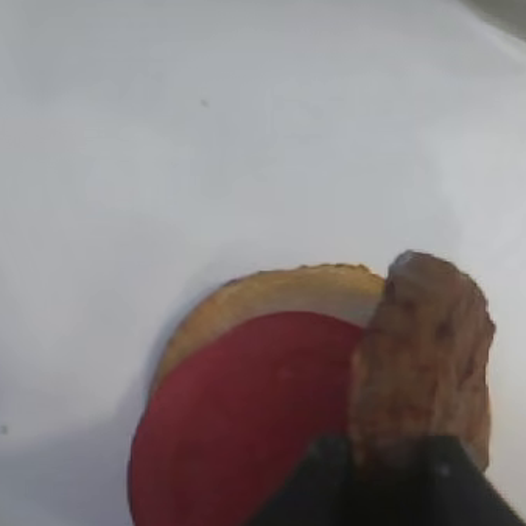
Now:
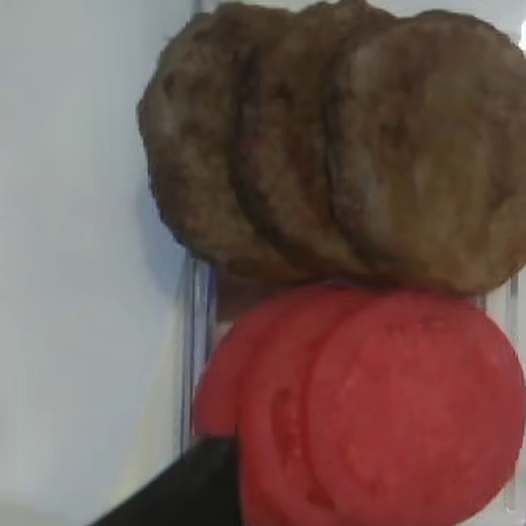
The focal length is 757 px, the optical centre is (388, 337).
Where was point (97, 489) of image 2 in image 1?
out of view
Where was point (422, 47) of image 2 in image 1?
out of view
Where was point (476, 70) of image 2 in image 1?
out of view
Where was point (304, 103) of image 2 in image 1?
out of view
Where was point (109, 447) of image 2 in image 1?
out of view
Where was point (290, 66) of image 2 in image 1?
out of view
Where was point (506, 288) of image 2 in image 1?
out of view
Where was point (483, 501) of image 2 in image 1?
out of view
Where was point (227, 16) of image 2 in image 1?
out of view
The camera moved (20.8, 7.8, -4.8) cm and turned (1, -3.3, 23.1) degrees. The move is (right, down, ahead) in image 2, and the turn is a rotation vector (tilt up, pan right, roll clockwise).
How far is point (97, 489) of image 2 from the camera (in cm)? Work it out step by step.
Same point in image 1: out of view, so can't triangulate
Depth by eye ≈ 26.8 cm
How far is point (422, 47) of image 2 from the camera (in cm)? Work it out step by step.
Same point in image 1: out of view, so can't triangulate
Depth by eye ≈ 21.6 cm
